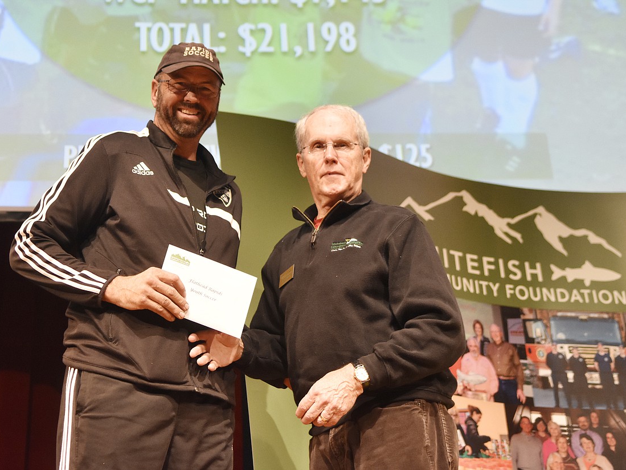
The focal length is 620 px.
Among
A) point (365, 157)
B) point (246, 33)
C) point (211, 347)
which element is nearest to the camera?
point (211, 347)

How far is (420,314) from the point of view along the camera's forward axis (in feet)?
4.97

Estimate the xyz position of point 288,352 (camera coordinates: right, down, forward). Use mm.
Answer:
(-68, 325, 1707)

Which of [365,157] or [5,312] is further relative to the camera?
[5,312]

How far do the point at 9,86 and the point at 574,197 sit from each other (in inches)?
101

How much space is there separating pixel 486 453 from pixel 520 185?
119 cm

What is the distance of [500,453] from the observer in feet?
7.88

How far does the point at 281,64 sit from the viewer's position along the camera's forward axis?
2880mm

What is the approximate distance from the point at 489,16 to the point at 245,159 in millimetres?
1482

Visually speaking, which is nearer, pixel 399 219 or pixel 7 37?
pixel 399 219

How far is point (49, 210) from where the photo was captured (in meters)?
1.60

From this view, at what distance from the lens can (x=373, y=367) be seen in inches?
56.0

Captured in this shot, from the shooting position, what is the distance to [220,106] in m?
2.75

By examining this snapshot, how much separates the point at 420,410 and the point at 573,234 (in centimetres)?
161

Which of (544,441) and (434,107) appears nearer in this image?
(544,441)

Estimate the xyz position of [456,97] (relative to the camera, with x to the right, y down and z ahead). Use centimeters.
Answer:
(68, -66, 295)

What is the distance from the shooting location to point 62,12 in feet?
9.24

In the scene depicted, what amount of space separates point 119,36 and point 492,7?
1.82 m

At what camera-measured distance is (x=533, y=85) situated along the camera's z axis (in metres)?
3.01

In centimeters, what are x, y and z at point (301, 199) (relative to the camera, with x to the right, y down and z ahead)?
(-5, -15, 259)

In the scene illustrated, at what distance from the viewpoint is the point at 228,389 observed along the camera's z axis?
5.51 ft

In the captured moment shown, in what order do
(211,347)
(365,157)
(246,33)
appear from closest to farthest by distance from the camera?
(211,347), (365,157), (246,33)

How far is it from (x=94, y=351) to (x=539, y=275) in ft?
6.31
